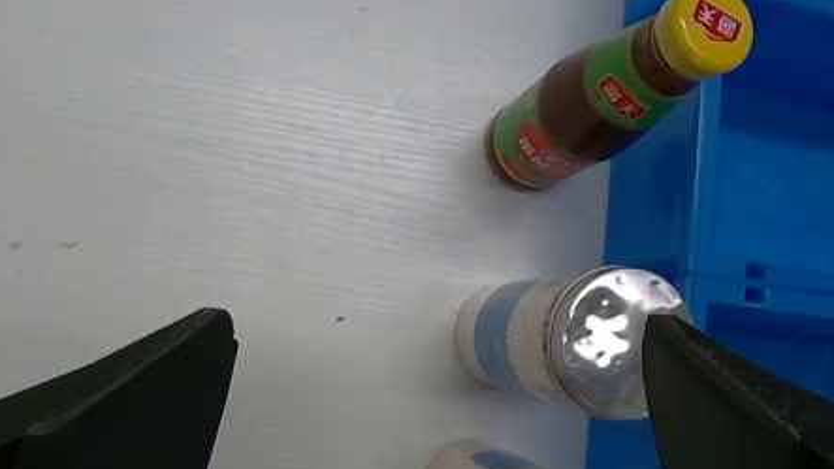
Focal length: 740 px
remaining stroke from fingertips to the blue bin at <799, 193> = 25.0 cm.
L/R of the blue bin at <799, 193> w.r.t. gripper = Right.
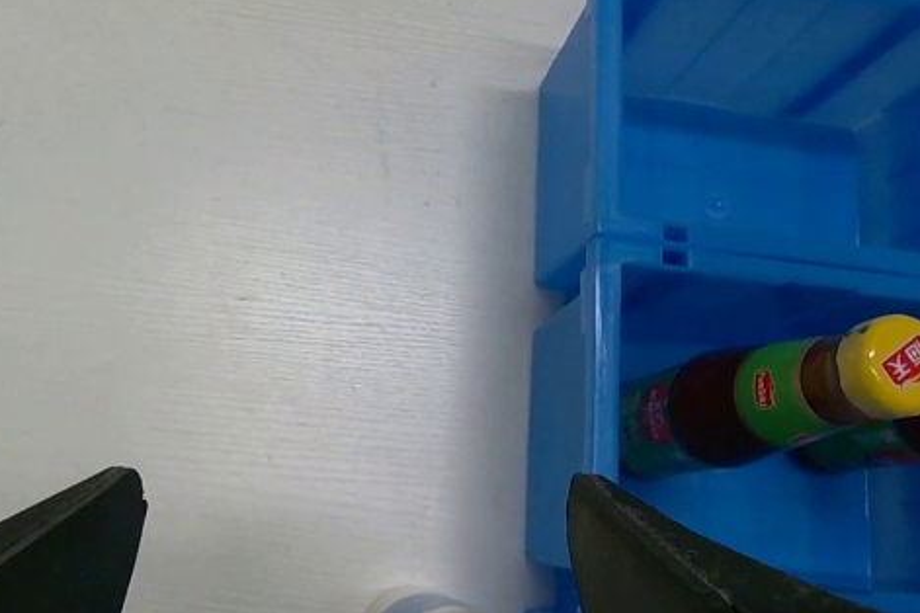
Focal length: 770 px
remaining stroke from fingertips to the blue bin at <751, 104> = 34.9 cm.
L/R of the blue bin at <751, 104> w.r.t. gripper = Right.
